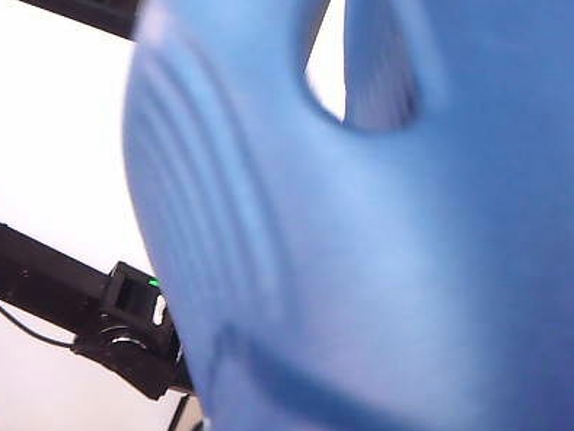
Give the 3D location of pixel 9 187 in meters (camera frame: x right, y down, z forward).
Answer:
(-0.471, -0.049, 1.132)

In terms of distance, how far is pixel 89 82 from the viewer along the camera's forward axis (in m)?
1.085

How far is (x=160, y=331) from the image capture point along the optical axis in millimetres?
585

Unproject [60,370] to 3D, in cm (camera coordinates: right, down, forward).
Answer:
(-44.2, 30.2, 132.1)

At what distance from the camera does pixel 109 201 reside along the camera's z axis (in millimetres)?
1151

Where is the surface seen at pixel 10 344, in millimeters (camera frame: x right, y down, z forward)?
(-531, 247, 1302)

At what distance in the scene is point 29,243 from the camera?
518 mm

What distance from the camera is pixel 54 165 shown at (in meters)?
1.124

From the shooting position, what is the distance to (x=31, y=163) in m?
1.121

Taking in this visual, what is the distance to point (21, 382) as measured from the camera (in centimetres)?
132.8

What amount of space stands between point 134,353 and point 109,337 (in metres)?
0.026

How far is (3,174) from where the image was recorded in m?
1.125

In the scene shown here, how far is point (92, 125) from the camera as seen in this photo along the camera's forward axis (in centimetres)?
110.6
